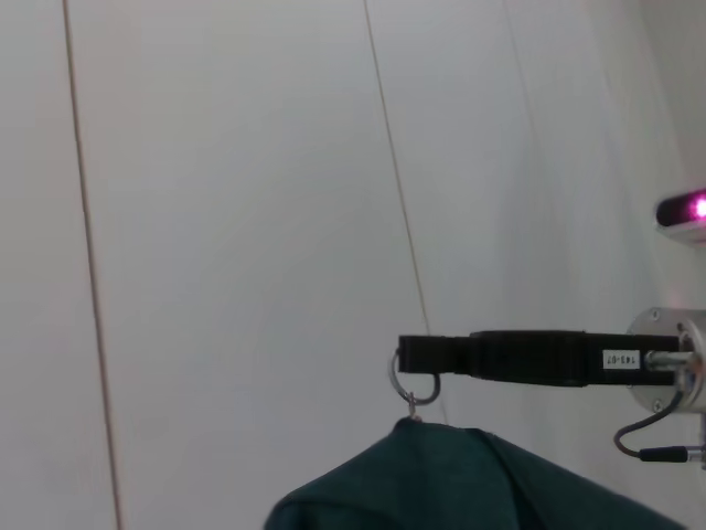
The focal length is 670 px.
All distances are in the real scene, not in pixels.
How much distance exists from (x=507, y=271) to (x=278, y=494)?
1.554 ft

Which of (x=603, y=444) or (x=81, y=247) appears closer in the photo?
(x=81, y=247)

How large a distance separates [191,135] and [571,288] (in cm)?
65.6

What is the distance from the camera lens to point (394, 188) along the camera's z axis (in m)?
0.76

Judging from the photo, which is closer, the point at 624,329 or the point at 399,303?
the point at 399,303

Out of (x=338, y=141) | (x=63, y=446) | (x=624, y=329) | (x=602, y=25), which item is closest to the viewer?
(x=63, y=446)

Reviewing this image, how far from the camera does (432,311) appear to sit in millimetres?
754

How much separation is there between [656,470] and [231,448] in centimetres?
80.9

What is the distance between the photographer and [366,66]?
0.78 metres

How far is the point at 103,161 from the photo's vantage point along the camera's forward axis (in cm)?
50.7

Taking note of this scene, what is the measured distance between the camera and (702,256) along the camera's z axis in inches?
60.30

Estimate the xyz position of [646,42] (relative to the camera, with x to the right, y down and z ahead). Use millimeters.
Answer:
(723, -543, 1630)

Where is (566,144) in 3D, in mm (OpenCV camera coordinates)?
(368, -208, 1129)

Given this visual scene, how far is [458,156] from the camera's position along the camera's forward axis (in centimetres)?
87.6

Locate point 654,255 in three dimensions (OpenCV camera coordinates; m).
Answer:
(0.592, -0.025, 1.300)

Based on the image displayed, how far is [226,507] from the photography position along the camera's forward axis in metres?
0.51

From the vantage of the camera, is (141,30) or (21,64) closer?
(21,64)

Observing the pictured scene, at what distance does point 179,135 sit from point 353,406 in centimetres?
29.0

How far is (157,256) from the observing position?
1.703 feet

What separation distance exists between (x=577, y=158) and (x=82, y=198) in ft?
2.91

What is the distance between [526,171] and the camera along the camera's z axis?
3.279 feet

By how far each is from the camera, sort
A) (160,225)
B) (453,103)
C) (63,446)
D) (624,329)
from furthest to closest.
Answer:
(624,329) → (453,103) → (160,225) → (63,446)

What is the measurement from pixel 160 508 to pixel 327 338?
217mm
